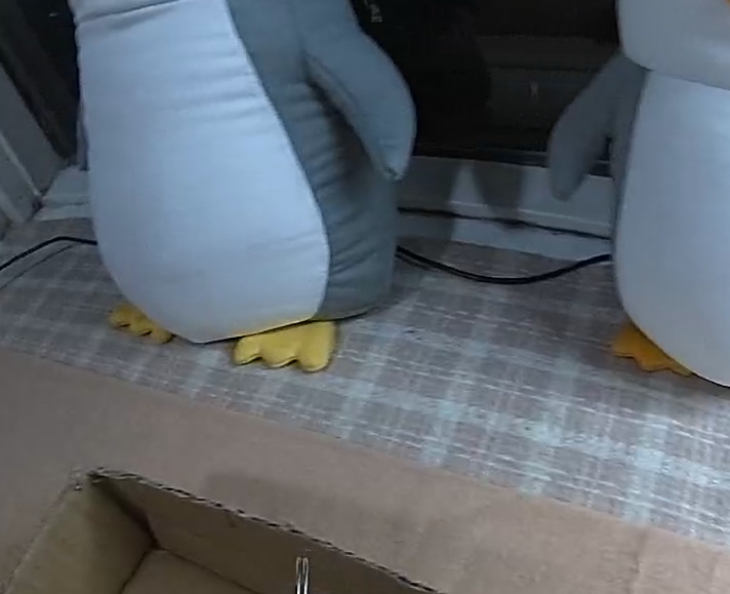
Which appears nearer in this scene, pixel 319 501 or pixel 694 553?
pixel 694 553

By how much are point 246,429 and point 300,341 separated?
0.191 feet

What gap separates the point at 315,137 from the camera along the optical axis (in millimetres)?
293

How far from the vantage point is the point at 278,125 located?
28.3 cm

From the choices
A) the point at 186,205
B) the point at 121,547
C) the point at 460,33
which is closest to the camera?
the point at 121,547

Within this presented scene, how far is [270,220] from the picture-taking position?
0.30 meters

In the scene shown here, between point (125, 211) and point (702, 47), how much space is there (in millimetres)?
276

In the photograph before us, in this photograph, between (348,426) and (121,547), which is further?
(348,426)

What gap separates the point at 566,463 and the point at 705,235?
0.384 feet

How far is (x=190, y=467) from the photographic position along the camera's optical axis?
0.30 m

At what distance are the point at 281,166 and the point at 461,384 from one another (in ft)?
0.44

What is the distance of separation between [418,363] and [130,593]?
181 mm

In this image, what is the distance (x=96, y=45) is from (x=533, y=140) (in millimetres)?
253

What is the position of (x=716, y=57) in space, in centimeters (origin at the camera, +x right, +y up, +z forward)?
(12.3, 9.2, 18.9)

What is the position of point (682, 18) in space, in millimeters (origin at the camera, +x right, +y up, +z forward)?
(112, 105, 190)

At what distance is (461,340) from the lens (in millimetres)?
330

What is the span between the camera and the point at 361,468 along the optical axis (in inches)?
11.10

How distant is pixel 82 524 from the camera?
23.3 centimetres

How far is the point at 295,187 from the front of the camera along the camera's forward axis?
29.7cm

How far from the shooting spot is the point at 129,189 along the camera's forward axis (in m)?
0.31

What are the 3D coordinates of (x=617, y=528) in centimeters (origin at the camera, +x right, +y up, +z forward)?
(10.7, -8.9, 23.4)

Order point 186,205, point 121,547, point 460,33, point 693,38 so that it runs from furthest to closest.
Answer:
point 460,33 > point 186,205 > point 121,547 > point 693,38

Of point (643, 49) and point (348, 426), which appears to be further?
point (348, 426)
